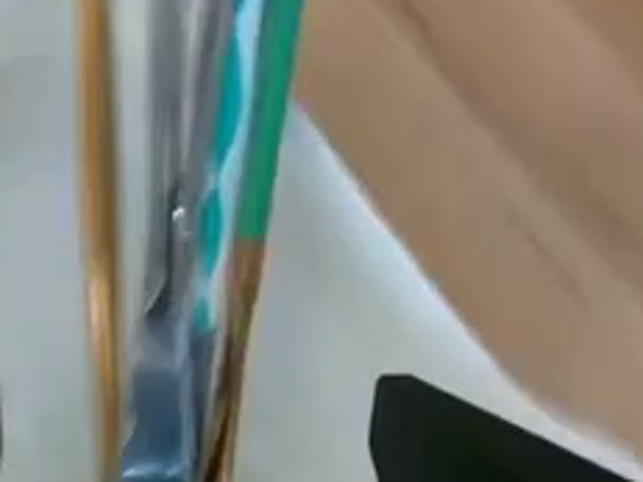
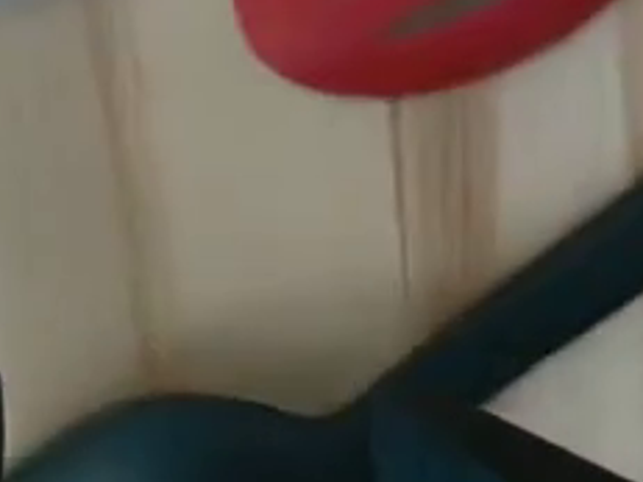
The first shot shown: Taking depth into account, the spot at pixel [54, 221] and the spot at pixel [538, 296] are 13.3 cm apart.
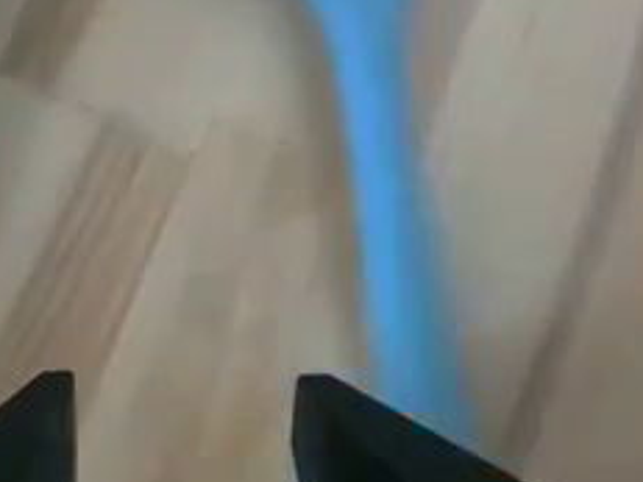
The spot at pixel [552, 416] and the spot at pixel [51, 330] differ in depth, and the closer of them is the spot at pixel [51, 330].
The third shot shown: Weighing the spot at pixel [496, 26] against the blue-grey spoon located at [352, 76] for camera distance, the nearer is the blue-grey spoon located at [352, 76].
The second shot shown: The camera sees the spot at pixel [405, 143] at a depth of 18.8 cm.
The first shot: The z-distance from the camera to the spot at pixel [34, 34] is 23.4 cm.
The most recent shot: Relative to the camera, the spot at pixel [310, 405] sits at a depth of 10.4 cm.
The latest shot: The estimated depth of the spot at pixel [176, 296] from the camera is 17.7 cm.
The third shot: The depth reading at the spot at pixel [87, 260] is 17.2 cm.
